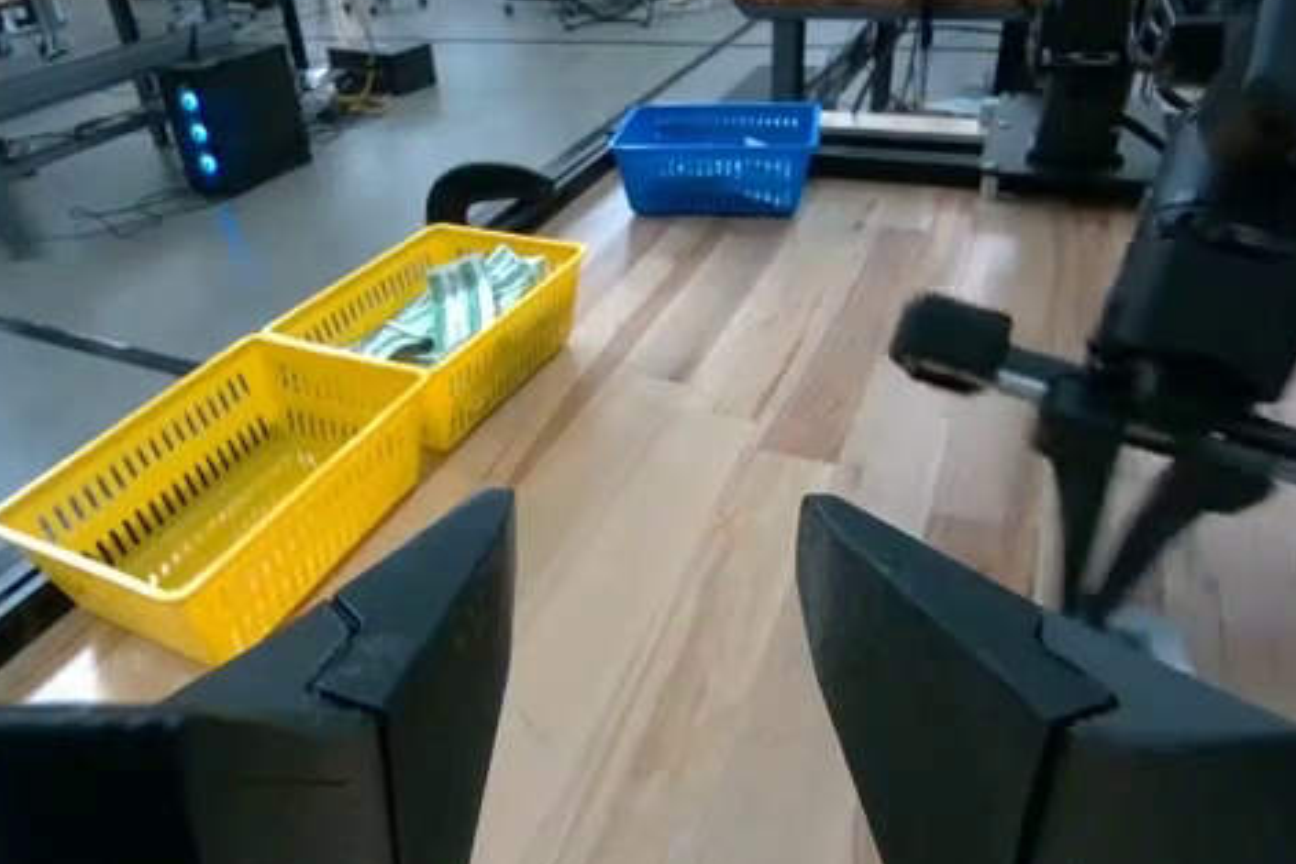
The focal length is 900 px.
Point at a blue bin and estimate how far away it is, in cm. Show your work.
Pixel: (711, 155)
Edge pixels: (617, 159), (807, 159)
Size in pixels = 807 − 617 = 190 px
Actual size ≈ 14.0 cm
Depth = focal length × actual size ÷ size in pixels = 900 × 14.0 ÷ 190 = 66.3 cm
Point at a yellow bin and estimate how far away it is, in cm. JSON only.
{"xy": [191, 524], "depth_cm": 41.6}
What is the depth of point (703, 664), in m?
0.33
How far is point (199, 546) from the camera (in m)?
0.41
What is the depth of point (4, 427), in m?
2.15
